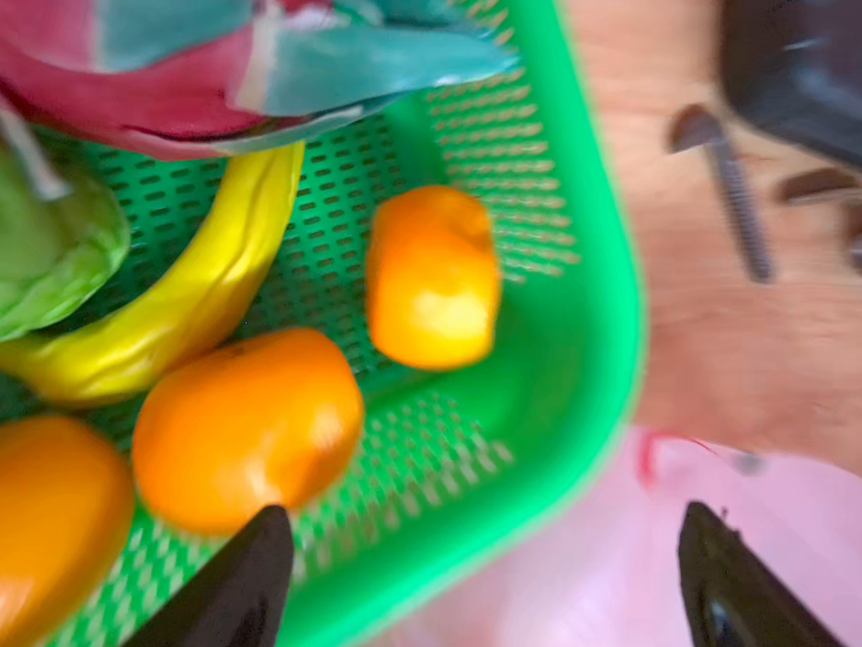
how far is the dragon fruit located at (35,3) in front of gripper along the direction its pointing
Answer in cm. Use a full sentence.
Along where the gripper points, the separation between its tips and the dragon fruit located at (35,3) is 6.8 cm.
Quick check: fingertips to the banana located at (203,304), along the approach axis, how far in cm? Use a full sentence.
Along the gripper's pointing direction, the banana located at (203,304) lies ahead of the fingertips by 9.4 cm.
Does the banana located at (203,304) appear on the right-hand side relative to the gripper?
No.
by how far is the dragon fruit located at (35,3) above or below the gripper axis in the wrist cam image
Answer in cm. Use a full sentence.
Looking through the wrist camera, the vertical separation between the gripper's forward line and the dragon fruit located at (35,3) is 8.8 cm up.
